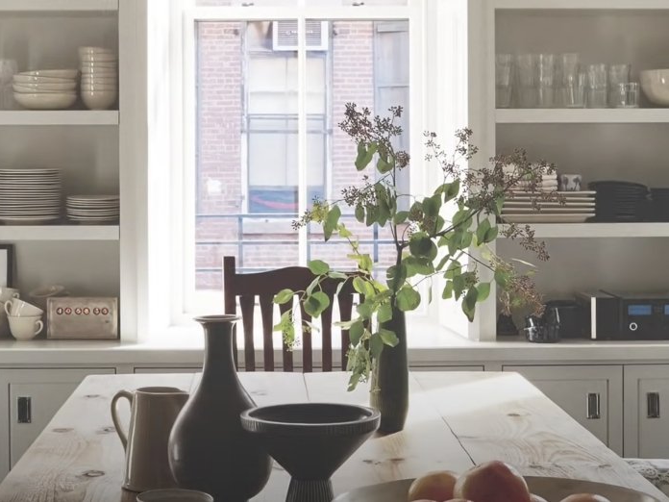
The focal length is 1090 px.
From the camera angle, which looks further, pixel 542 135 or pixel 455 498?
pixel 542 135

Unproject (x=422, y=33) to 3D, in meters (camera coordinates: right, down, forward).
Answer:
(0.31, -0.77, 3.88)

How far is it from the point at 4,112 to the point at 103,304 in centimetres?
67

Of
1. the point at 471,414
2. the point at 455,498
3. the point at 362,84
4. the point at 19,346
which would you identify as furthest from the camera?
the point at 362,84

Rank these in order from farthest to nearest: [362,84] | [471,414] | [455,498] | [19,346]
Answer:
[362,84], [19,346], [471,414], [455,498]

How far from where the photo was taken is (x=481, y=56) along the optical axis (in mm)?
3383

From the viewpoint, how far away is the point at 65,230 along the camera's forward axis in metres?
3.33

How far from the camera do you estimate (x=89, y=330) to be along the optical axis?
3393 millimetres

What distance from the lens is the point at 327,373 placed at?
8.44 ft

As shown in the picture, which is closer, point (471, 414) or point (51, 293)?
point (471, 414)

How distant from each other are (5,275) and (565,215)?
1.81m

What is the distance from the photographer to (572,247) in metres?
3.76

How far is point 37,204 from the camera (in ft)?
11.1

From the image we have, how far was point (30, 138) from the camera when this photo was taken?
3628 mm

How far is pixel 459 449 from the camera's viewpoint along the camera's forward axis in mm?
1855

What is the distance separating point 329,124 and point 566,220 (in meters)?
0.94

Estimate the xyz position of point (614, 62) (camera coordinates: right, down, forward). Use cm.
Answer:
(95, -64, 373)

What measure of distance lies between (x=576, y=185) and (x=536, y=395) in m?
1.32

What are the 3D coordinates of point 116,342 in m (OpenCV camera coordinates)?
(-0.67, 0.28, 3.35)

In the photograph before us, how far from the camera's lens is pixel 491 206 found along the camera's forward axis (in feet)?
5.75

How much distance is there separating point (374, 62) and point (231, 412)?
266 cm

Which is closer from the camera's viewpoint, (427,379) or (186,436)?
(186,436)

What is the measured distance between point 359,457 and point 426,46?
237 centimetres
